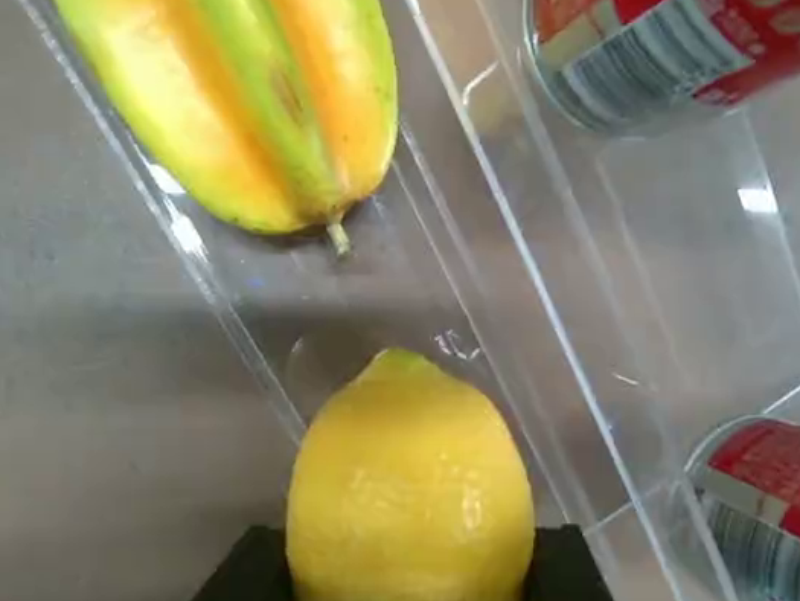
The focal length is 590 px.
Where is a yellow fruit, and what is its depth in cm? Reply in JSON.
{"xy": [409, 519], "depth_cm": 11.0}
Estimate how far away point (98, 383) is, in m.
0.186
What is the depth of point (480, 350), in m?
0.223
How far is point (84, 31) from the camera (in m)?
0.135
